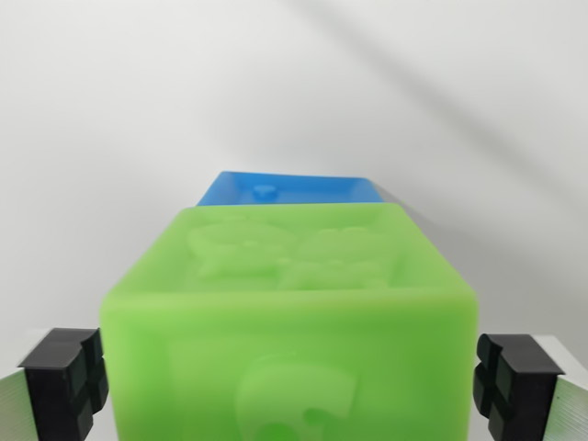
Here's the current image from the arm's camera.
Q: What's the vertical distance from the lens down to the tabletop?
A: 16.0 cm
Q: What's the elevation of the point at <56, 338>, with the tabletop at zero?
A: 7.3 cm
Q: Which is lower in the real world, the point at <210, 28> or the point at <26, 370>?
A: the point at <210, 28>
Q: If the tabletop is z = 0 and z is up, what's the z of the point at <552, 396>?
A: 8.3 cm
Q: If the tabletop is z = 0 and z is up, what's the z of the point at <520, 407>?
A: 8.3 cm
